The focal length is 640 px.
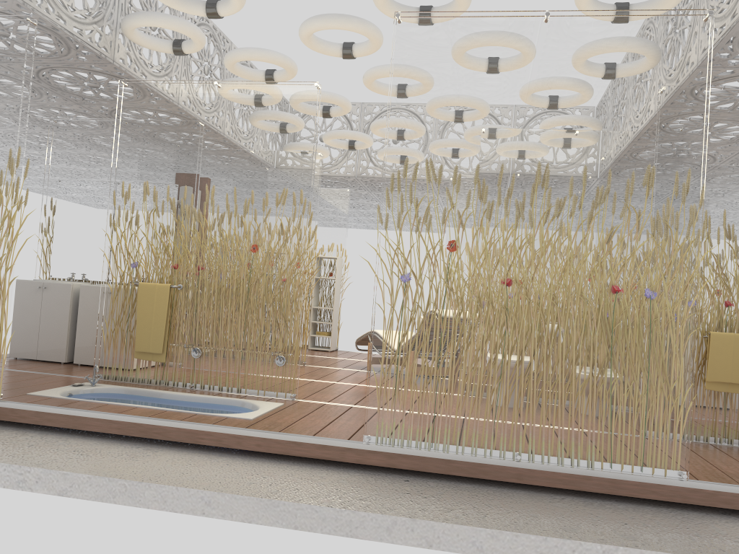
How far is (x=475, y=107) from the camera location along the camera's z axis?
12.3 feet

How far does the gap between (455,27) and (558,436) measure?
2.46m

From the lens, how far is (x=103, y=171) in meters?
6.95

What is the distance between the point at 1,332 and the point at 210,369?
5.18 feet

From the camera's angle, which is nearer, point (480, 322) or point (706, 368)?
point (480, 322)

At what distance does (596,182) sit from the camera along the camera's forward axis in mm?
3621

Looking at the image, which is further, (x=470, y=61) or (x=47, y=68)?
(x=47, y=68)

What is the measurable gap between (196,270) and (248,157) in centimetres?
104

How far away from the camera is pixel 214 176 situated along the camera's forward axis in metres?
5.37

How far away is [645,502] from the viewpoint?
3.60m

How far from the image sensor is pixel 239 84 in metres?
5.37

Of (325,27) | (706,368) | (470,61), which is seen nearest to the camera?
(470,61)

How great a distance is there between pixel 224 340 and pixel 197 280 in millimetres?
561

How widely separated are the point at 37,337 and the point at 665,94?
591cm

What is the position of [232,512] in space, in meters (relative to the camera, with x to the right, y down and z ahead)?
(-0.69, 1.18, 3.21)

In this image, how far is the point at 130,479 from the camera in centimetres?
333

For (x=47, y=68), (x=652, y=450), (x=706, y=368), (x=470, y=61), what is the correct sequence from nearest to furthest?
(x=652, y=450) < (x=470, y=61) < (x=706, y=368) < (x=47, y=68)

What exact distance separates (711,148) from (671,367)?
2.05 meters

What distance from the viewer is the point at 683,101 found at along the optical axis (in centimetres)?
356

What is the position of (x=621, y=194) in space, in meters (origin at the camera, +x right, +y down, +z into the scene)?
(1.42, -0.46, 3.59)

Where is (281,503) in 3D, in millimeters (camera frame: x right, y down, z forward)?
(-433, 1122, 3164)

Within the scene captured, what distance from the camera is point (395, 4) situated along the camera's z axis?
4767 mm
